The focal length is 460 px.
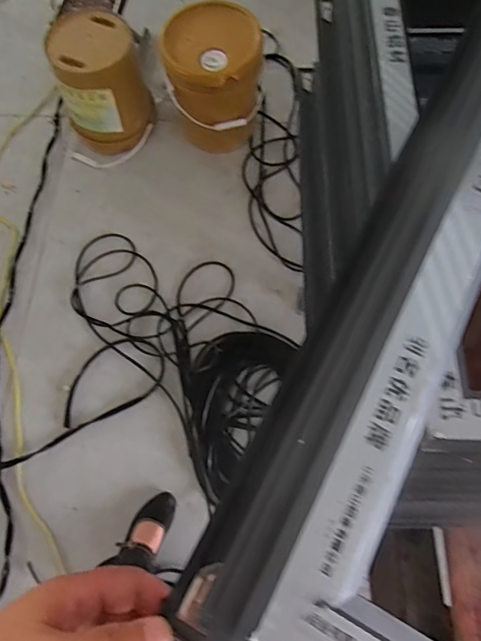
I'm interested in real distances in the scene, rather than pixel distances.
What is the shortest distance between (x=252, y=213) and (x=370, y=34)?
115.3 centimetres

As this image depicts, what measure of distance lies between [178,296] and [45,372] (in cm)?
46.0

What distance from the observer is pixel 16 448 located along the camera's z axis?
1.304 metres

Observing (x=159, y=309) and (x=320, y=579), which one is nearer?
(x=320, y=579)

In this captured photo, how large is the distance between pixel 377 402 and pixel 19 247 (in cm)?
153.2

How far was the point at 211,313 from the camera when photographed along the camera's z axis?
144.1 centimetres

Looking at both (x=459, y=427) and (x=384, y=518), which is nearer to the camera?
(x=384, y=518)

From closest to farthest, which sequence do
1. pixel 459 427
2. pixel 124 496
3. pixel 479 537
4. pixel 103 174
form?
pixel 459 427
pixel 479 537
pixel 124 496
pixel 103 174

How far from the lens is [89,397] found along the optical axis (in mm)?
1359

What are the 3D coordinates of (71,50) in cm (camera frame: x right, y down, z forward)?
(-49.9, -79.7, 131.6)

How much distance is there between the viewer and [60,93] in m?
1.622

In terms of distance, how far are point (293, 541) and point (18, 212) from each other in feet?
5.298

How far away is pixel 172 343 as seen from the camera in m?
1.406

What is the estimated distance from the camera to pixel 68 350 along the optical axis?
4.587ft

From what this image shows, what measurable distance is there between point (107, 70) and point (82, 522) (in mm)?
1283

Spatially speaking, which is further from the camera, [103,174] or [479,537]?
[103,174]

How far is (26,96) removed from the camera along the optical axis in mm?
1922

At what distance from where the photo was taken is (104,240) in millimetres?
1526

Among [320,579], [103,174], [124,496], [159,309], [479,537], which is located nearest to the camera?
[320,579]

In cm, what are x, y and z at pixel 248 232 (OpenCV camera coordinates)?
(2.4, -29.3, 152.1)

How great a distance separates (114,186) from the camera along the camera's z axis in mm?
1592

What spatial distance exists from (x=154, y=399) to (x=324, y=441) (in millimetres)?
1185

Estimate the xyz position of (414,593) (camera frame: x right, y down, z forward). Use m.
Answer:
(0.204, 0.321, 0.557)
